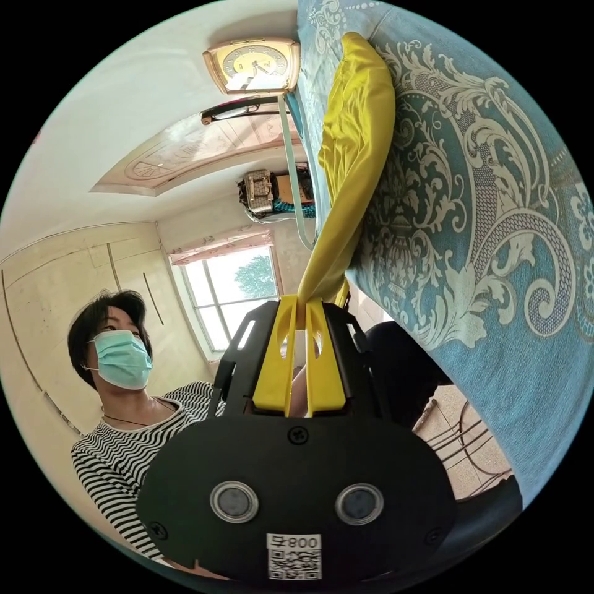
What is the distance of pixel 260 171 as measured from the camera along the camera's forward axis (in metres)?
2.029

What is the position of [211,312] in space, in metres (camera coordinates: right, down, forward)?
(-2.359, 0.289, 4.260)

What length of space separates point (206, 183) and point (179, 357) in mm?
3787

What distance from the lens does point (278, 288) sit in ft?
12.570

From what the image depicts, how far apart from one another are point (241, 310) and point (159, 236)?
274.8 centimetres

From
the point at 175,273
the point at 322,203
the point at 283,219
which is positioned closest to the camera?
the point at 322,203

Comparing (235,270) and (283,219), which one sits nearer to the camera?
(283,219)

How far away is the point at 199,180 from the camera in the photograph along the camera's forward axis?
73.66 inches

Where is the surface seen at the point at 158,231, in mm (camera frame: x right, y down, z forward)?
(-3240, -1610, 2985)

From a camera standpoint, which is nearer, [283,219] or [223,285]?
[283,219]

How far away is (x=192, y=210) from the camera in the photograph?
2.908m

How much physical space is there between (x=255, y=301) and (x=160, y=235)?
9.303 feet

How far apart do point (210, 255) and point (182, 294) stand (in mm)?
1411

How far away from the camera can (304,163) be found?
1991mm

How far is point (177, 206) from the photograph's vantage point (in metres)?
2.519

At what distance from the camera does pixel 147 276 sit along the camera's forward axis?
276.9 centimetres

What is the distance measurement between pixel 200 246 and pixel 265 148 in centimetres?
242.0

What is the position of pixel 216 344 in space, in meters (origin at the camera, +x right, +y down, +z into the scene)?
(-2.473, 1.283, 4.727)

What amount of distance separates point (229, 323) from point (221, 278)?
130.6 centimetres

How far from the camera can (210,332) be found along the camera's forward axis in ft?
14.863

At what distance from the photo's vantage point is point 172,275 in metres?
3.481

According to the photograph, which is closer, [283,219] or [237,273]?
[283,219]

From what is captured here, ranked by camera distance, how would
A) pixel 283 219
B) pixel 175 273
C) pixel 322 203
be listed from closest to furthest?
1. pixel 322 203
2. pixel 283 219
3. pixel 175 273
